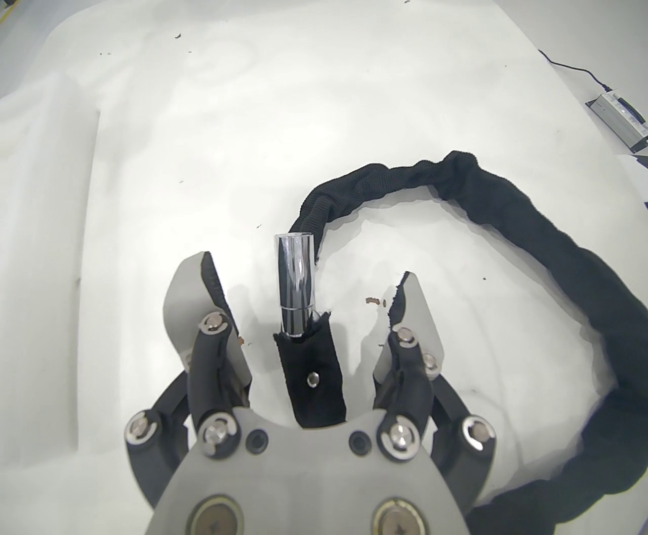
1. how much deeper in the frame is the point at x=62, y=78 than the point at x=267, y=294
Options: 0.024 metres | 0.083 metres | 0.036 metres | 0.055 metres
0.036 metres
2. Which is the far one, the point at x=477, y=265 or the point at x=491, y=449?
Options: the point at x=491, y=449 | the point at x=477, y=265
the point at x=477, y=265
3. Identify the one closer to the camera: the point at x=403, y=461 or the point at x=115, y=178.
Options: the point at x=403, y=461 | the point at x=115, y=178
the point at x=403, y=461
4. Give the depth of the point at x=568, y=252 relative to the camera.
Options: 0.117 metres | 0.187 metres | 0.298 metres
0.117 metres
